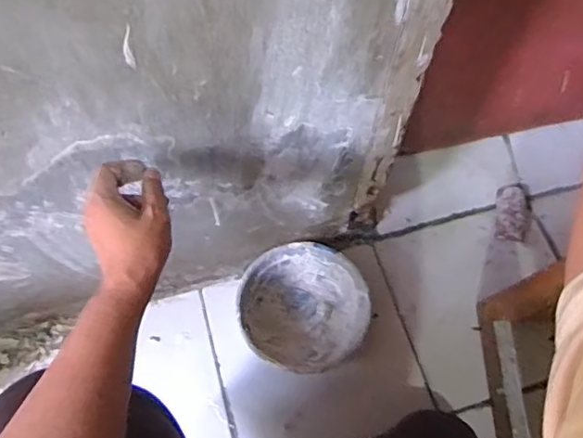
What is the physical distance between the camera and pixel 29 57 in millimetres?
405

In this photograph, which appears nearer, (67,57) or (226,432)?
(67,57)

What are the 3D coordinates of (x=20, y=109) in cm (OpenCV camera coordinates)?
(-22.4, -9.0, 45.1)

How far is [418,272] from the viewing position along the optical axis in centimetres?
95.2

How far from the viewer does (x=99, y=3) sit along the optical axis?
1.241 feet

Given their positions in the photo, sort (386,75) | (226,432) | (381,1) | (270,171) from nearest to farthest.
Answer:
(381,1), (386,75), (270,171), (226,432)

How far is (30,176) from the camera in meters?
0.540

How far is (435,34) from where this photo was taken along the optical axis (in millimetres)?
520

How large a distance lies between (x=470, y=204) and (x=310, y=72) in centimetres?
55.4

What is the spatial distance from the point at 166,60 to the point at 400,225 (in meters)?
0.630

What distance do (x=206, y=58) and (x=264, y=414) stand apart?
1.921ft

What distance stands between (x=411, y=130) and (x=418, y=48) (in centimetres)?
38.5

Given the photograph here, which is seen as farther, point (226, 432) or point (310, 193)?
point (226, 432)

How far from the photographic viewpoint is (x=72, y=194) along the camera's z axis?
578 millimetres

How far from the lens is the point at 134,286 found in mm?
457

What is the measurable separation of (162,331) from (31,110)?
52.3 centimetres

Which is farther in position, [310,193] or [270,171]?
[310,193]

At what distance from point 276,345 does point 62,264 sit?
1.128 ft

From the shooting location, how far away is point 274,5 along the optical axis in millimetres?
426

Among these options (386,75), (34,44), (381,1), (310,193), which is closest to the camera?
(34,44)

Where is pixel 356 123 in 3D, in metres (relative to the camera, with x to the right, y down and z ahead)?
(0.075, -0.110, 0.623)

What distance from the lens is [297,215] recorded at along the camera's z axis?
2.633ft

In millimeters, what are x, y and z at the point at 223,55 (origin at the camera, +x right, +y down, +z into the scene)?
(-57, -139, 459)
